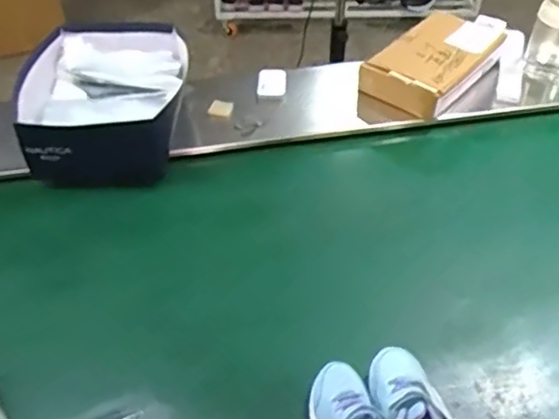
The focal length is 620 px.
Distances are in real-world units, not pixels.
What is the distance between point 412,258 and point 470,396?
24.4cm

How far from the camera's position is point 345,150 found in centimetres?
112.2

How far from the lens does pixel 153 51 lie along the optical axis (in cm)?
120.1

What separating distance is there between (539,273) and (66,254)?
0.780m

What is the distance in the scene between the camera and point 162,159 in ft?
3.558

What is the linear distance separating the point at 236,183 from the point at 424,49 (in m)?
0.474

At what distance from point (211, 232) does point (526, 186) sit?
58.1cm

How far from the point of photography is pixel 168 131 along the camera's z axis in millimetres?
1053

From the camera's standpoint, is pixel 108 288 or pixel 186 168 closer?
pixel 108 288

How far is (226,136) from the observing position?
1147 mm

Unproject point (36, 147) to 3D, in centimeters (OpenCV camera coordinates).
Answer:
(-39.6, -10.1, 99.9)

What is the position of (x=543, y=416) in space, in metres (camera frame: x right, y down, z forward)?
(0.340, 0.266, 0.805)

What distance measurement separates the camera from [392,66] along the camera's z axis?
118.2 cm

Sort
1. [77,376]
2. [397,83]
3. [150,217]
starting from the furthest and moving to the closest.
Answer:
[397,83], [150,217], [77,376]

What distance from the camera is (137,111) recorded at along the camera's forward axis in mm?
1165

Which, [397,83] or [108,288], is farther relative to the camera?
[397,83]

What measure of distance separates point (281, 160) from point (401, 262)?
28.2 centimetres

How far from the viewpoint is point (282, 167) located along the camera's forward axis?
108.5 centimetres

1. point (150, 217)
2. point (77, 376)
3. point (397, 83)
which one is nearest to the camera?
point (77, 376)

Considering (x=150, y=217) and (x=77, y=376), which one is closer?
(x=77, y=376)

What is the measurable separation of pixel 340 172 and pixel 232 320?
315mm

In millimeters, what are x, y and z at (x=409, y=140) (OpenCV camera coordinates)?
(246, -132, 1178)

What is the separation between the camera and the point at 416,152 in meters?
1.157
